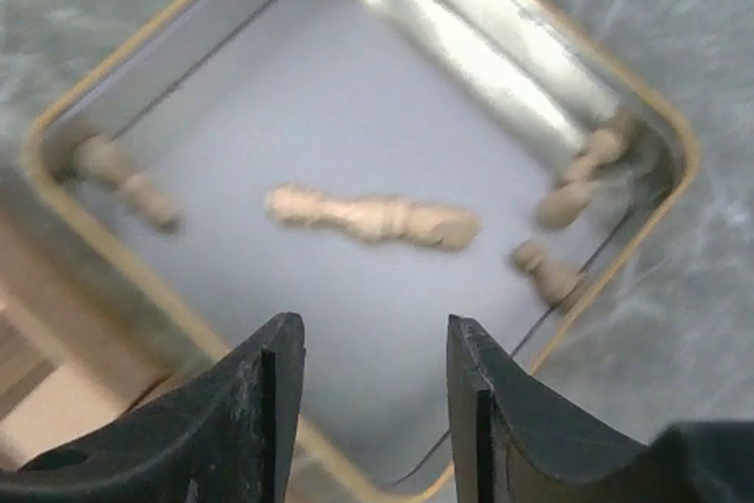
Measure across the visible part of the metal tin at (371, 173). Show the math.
Actual span: about 20.3 cm
Opposite edges: (177, 0), (558, 340)
Span in the image = sqrt((558 - 177)^2 + (340 - 0)^2) = 511 px
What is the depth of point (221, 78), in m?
0.301
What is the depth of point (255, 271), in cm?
28.7
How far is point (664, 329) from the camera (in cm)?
31.0
